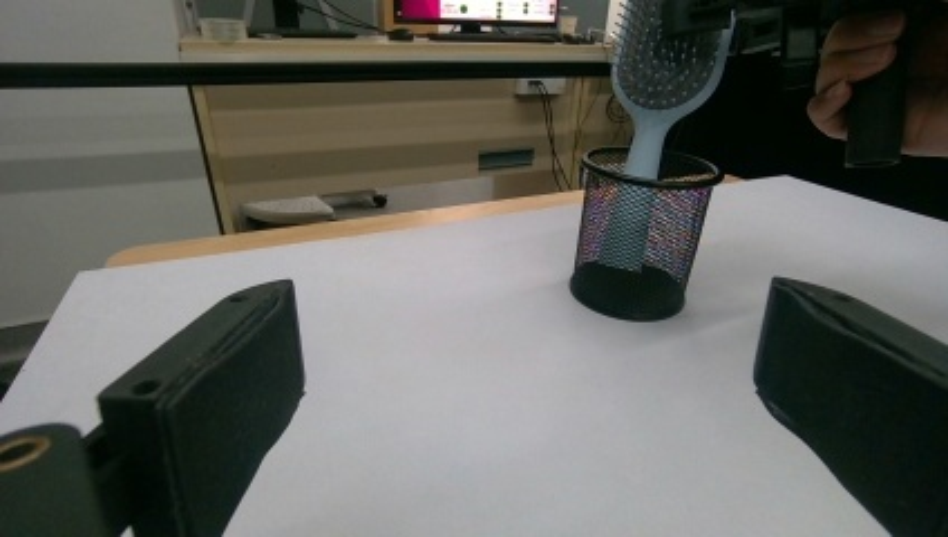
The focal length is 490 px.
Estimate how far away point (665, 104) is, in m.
0.309
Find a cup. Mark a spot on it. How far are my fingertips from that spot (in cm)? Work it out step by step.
Where the fingertips would meet: pixel (518, 296), depth ≈ 11.2 cm
Cup: pixel (633, 262), depth ≈ 30.8 cm
Forward = object depth - fingertip depth = 30.8 - 11.2 = 19.6 cm
Right of the fingertips ≈ 9.2 cm
Down from the fingertips ≈ -0.9 cm
Distance = √(forward² + right² + down²) = √(19.6² + 9.2² + (-0.9)²) = 21.7 cm
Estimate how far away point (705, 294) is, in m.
0.360
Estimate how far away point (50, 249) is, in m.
1.159
